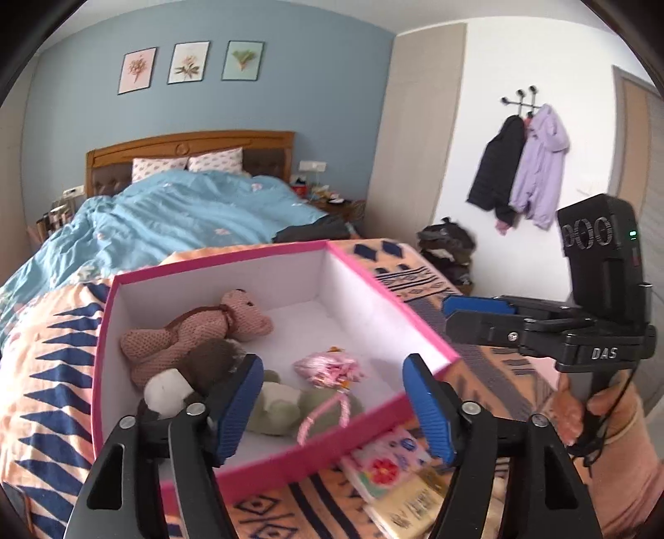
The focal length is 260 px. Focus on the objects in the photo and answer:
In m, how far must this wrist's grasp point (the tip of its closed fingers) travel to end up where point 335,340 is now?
0.219

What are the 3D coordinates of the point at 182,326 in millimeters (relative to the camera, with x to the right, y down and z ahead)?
(-171, 38, 252)

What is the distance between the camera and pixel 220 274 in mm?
295

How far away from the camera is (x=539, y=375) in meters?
0.330

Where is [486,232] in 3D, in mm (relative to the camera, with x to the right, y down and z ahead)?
(988, -391, 1422)

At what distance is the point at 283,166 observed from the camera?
6.160 feet

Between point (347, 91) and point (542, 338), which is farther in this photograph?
point (347, 91)

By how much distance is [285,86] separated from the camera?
1.560 metres

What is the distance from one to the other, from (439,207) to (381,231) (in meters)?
0.715

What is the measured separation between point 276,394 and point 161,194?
1398 mm

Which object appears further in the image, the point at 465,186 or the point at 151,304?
the point at 465,186

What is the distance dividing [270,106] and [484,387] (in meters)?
2.224

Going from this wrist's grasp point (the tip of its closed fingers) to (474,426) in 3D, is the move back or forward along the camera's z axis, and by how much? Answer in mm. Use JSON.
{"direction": "back", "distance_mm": 68}

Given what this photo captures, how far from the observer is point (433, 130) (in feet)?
5.170

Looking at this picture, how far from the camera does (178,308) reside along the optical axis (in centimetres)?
27.9

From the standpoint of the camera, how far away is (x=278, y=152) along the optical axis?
5.914ft

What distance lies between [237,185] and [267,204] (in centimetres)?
30.8

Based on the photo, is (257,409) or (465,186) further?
(465,186)

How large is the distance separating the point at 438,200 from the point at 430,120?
2.212 feet

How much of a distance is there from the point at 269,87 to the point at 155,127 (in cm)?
96.8

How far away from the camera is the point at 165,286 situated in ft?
0.846

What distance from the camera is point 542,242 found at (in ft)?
3.518

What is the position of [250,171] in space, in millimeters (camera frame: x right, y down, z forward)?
(-653, -944, 1751)

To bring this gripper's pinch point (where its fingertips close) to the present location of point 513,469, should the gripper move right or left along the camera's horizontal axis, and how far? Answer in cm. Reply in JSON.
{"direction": "right", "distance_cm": 5.9}

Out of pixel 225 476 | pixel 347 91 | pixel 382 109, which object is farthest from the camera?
pixel 382 109

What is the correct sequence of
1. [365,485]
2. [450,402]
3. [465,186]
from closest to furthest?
1. [450,402]
2. [365,485]
3. [465,186]

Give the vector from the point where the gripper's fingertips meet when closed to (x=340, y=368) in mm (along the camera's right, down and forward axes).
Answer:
(6, 34, 94)
